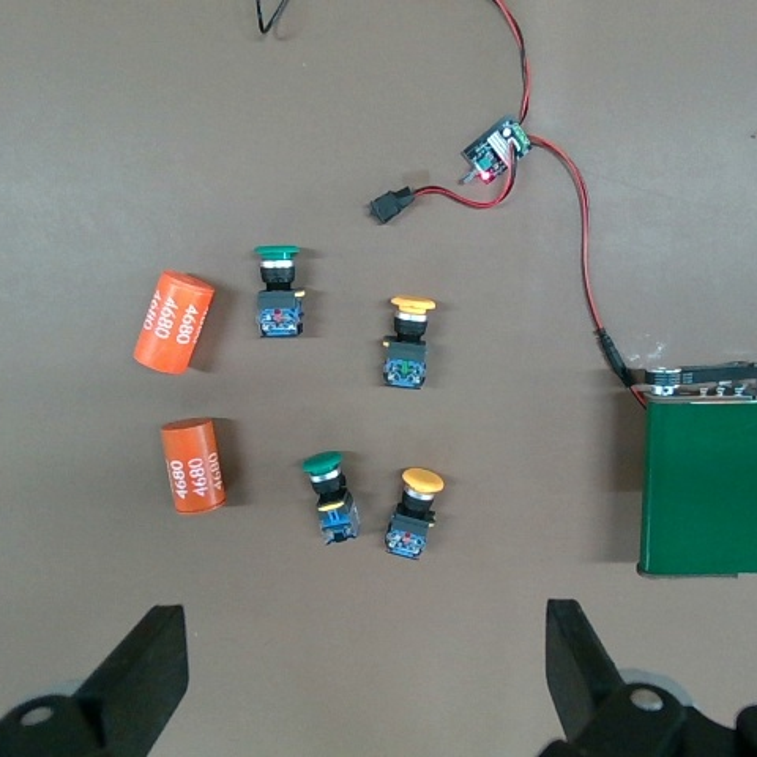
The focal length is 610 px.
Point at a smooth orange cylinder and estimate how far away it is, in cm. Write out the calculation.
Position in the image: (180, 300)
Opposite edges: (157, 370), (189, 276)
Size in the image = √((189 − 157)² + (370 − 276)²) = 99 px
Physical size ≈ 8.5 cm
Depth = focal length × physical size ÷ size in the image = 610 × 8.5 ÷ 99 = 52.4 cm
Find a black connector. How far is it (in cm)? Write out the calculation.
Position in the image: (388, 205)
Opposite edges: (372, 216), (411, 190)
Size in the image = √((411 − 372)² + (216 − 190)²) = 47 px
Physical size ≈ 4.0 cm
Depth = focal length × physical size ÷ size in the image = 610 × 4.0 ÷ 47 = 51.9 cm
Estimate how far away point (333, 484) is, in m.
0.554
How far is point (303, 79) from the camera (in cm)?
52.1
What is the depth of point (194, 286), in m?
0.518
